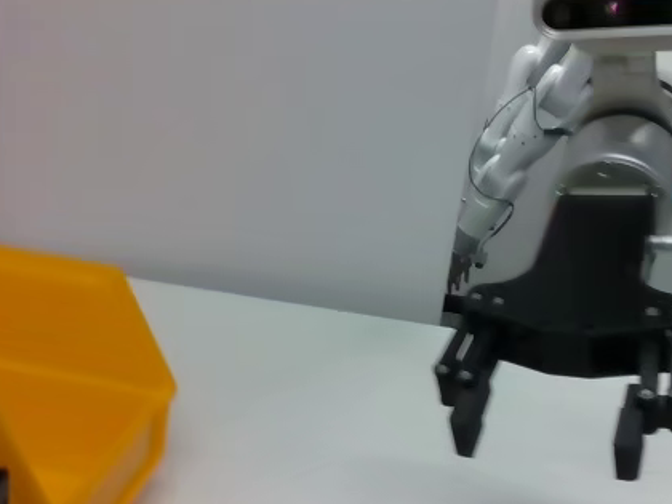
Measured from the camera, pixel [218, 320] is 75.9 centimeters away.
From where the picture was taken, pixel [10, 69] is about 79.3 centimeters away.
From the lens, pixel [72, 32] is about 78.3 centimeters away.
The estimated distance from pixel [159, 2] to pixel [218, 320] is 25.5 centimeters.
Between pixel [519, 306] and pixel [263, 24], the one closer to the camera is pixel [519, 306].
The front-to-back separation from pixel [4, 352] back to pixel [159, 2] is 27.1 centimeters.
